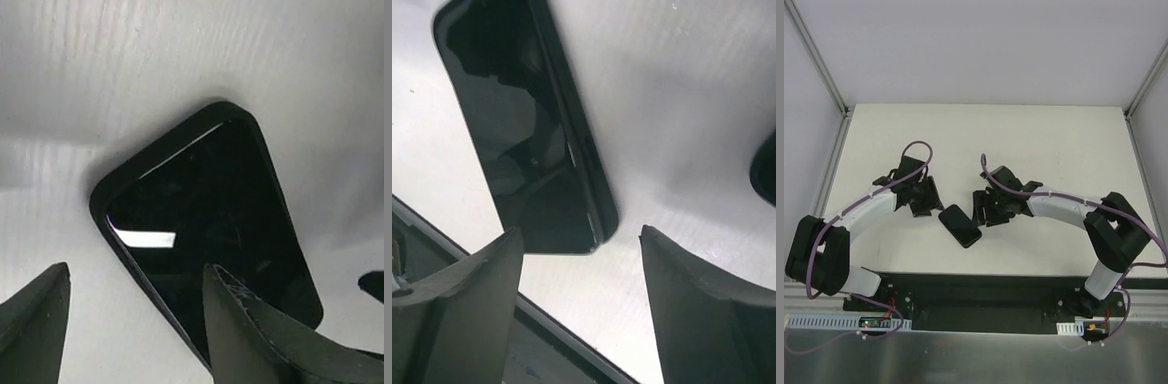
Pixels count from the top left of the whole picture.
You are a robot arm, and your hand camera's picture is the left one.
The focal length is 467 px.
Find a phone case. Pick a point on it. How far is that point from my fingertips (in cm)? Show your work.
Where the fingertips would meet: pixel (135, 273), depth: about 14.9 cm
Phone case: pixel (216, 109), depth: about 18.0 cm
Ahead = object depth - fingertip depth = 18.0 - 14.9 = 3.1 cm
Right of the fingertips: about 3.1 cm
Down from the fingertips: about -6.0 cm
Distance = sqrt(ahead^2 + right^2 + down^2) = sqrt(3.1^2 + 3.1^2 + (-6.0)^2) = 7.4 cm
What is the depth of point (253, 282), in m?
0.228
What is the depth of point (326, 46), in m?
0.190
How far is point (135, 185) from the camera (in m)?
0.177
